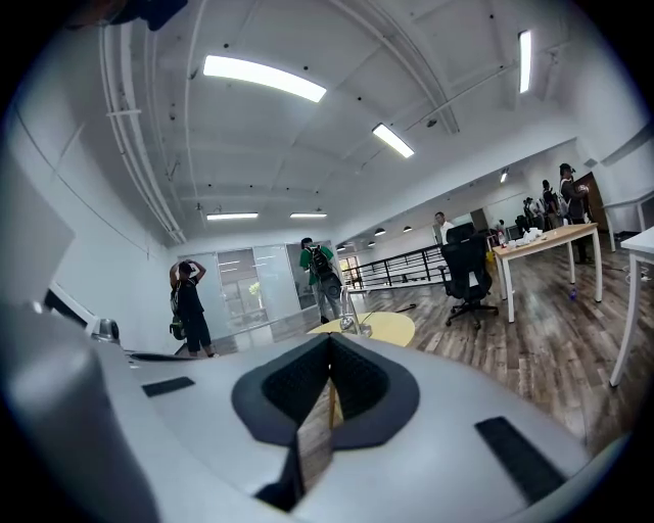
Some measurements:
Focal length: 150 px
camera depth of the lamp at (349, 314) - 64 centimetres
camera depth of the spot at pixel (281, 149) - 280 centimetres
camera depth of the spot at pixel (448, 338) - 132 centimetres
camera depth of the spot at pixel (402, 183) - 378 centimetres
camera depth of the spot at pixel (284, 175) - 374 centimetres
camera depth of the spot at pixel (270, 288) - 458 centimetres
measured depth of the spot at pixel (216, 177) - 294 centimetres
